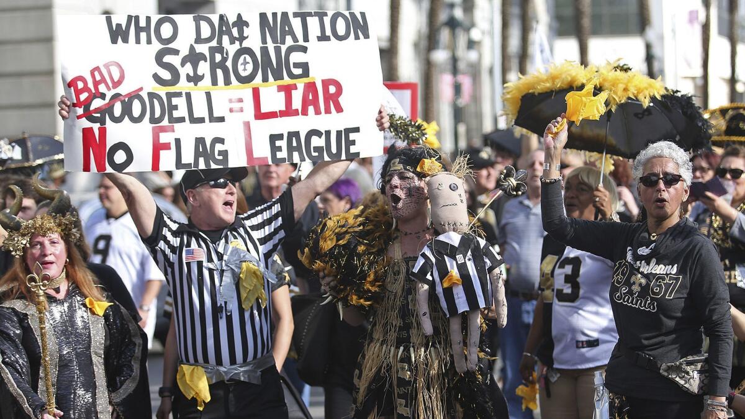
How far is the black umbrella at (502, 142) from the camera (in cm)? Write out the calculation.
Opposite edges: (484, 135), (521, 149)
Real size ≈ 40.3 cm
Size in pixels = √((521 − 484)² + (149 − 135)²) = 40 px
Focal length ≈ 2100 px
Depth = focal length × real size / size in pixels = 2100 × 40.3 / 40 = 2115.8 cm
